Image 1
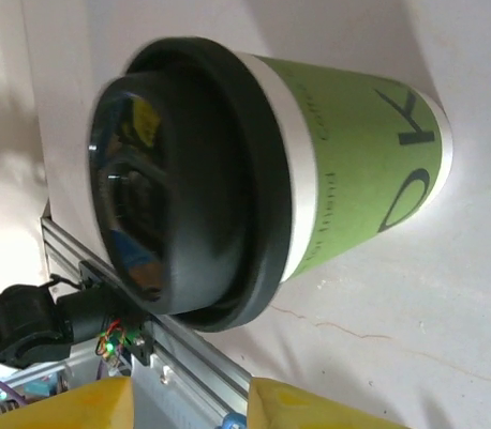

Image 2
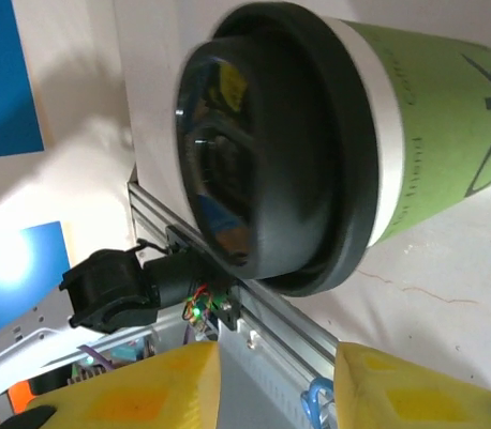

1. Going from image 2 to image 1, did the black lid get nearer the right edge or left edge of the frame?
Left edge
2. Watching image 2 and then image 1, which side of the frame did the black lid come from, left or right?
Right
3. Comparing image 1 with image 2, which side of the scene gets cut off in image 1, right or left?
Left
